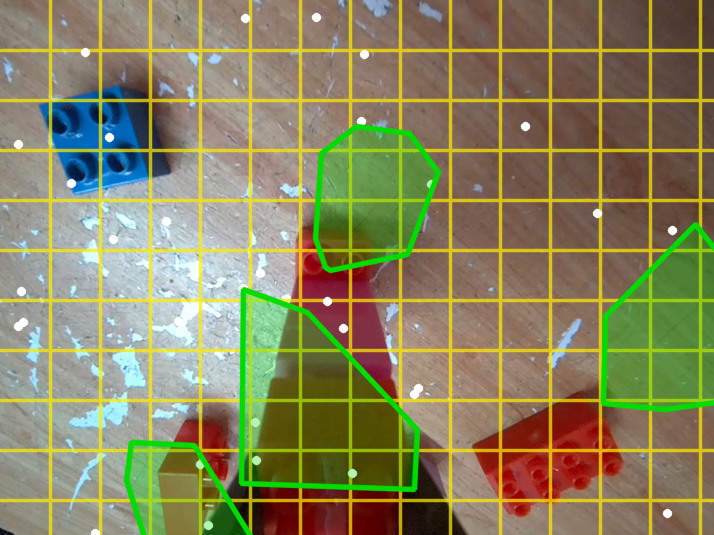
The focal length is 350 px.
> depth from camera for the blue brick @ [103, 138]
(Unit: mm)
131 mm
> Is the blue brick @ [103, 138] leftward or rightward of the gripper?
Left
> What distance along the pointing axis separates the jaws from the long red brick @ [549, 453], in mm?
57 mm
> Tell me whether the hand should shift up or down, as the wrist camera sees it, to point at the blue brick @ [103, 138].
Up
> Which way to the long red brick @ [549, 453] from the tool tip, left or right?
Right
